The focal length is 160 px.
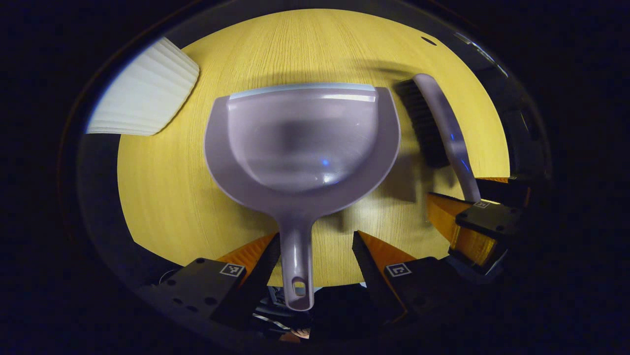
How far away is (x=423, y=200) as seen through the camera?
16.0 cm

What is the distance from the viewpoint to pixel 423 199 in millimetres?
160

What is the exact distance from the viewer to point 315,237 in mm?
165

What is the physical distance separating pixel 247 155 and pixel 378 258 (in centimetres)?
15.2

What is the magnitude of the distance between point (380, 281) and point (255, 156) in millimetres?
154

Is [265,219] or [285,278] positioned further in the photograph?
[265,219]

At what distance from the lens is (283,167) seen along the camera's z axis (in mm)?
145

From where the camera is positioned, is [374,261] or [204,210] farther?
[204,210]

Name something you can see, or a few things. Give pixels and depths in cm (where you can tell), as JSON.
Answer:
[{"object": "yellow wooden tabletop", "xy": [162, 197]}, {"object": "grey dustpan", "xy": [300, 143], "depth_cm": 14.5}, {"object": "white ribbed garbage bin", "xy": [147, 91]}, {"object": "grey broom", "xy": [445, 123]}]

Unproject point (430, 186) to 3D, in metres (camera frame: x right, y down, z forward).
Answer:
(0.148, 0.011, 0.158)

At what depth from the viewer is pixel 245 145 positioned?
0.468 feet

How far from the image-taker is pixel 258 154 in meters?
0.14

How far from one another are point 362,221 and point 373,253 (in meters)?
0.07

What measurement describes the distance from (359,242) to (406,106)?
181mm

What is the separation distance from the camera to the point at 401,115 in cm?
14.9

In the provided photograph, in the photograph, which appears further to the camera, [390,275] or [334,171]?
[334,171]

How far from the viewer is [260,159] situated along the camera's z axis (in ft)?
0.47

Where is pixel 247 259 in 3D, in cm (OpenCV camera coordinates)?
(-4.7, 6.3, 8.8)
